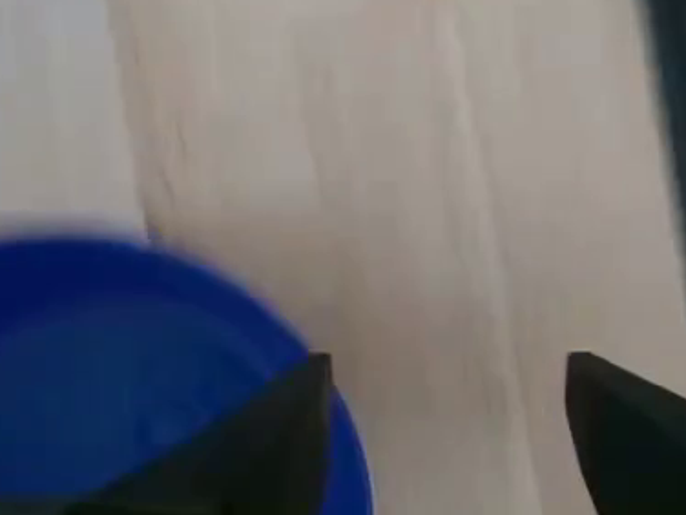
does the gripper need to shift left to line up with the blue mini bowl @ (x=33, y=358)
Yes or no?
Yes

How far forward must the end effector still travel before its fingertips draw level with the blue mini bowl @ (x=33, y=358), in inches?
1.5

